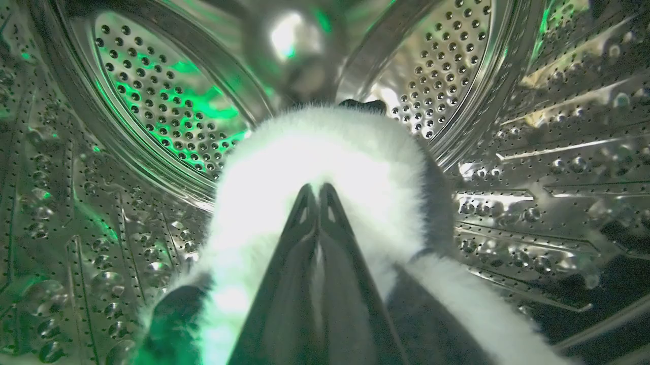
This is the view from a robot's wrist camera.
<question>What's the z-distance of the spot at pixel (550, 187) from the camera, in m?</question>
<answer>about 0.233 meters</answer>
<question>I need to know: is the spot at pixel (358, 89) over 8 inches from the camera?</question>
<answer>yes</answer>
